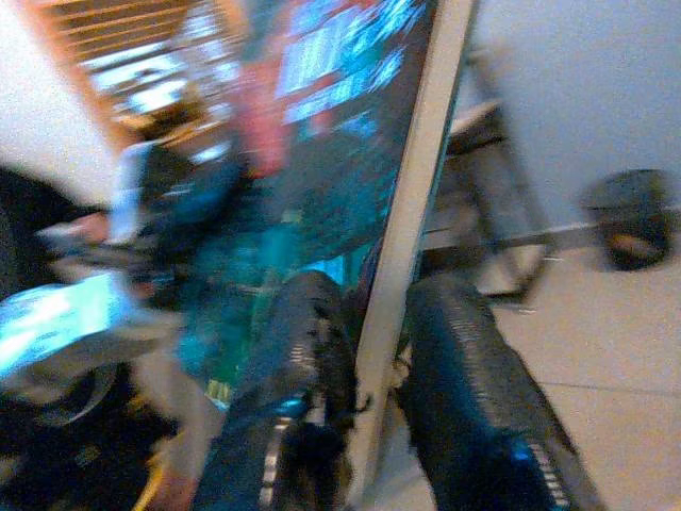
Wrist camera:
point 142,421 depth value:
89.5 cm.
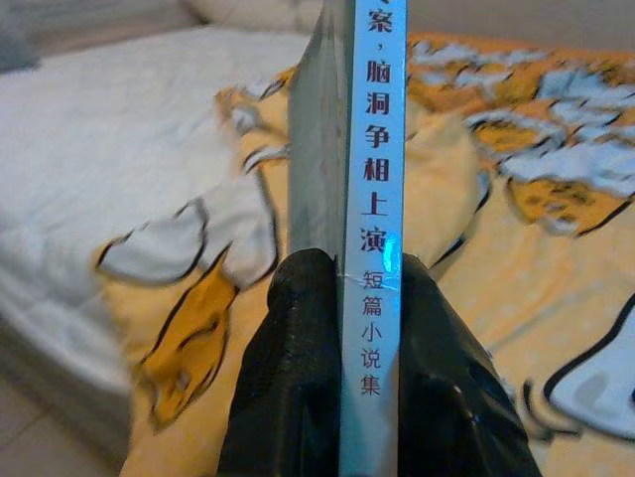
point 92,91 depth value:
87.1 cm.
